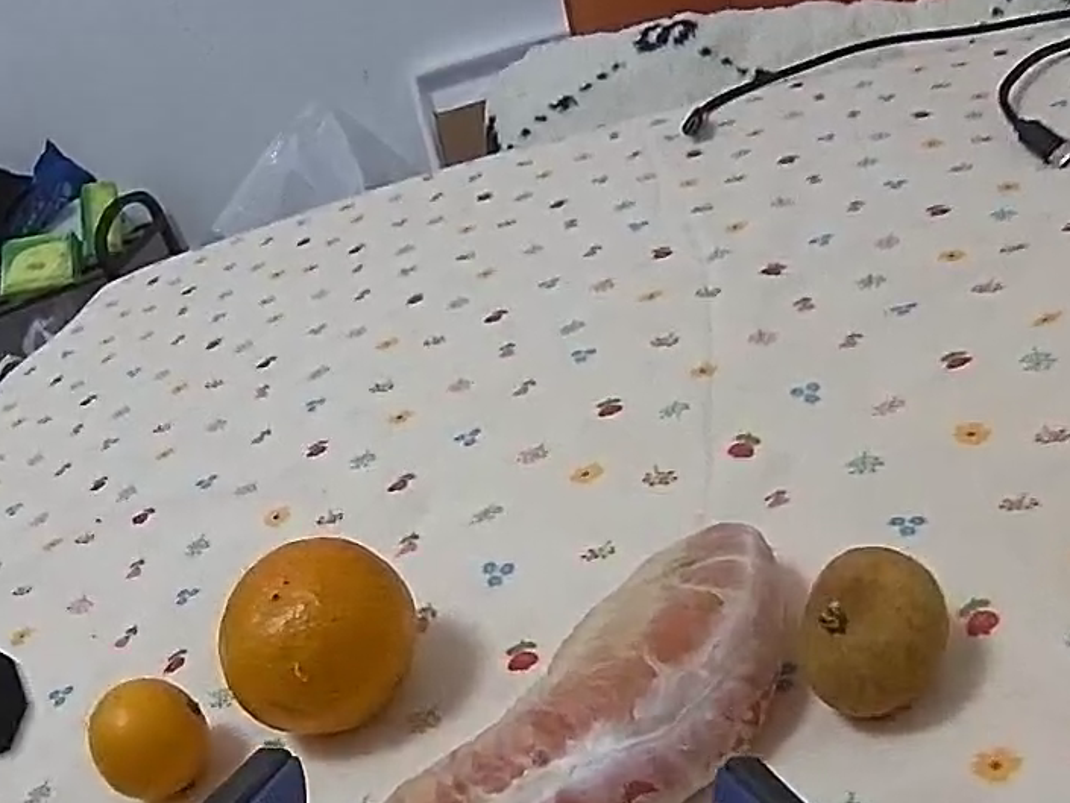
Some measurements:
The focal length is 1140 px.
Considering only width, is the small orange fruit at pixel (316, 627) narrow enough to pass between fingers opened to 20mm? (yes/no)
Answer:
no
Right or left: which way would the small orange fruit at pixel (316, 627) need to move to be horizontally centred in the frame?
Answer:
right
